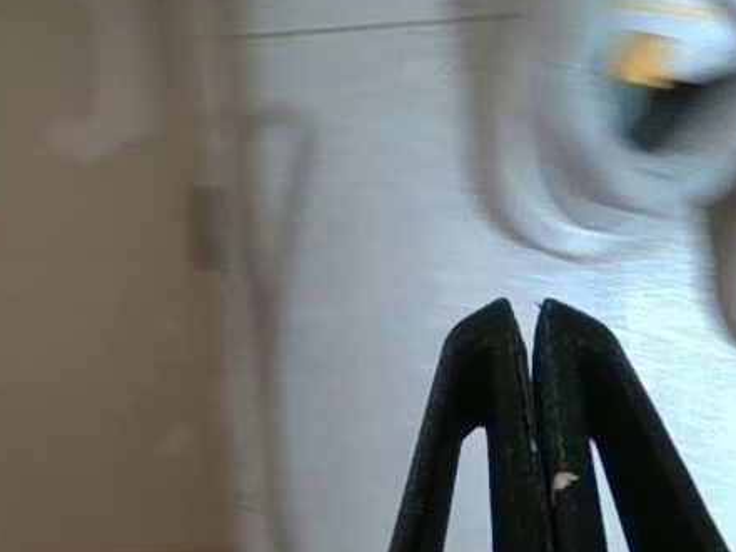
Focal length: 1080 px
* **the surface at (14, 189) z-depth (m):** 0.432
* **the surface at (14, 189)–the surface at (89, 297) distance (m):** 0.050
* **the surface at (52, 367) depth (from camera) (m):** 0.443
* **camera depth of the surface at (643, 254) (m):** 0.421
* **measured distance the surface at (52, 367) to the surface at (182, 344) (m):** 0.054
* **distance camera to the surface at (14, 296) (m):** 0.439
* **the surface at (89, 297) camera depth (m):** 0.438
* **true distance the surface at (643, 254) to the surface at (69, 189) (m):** 0.226
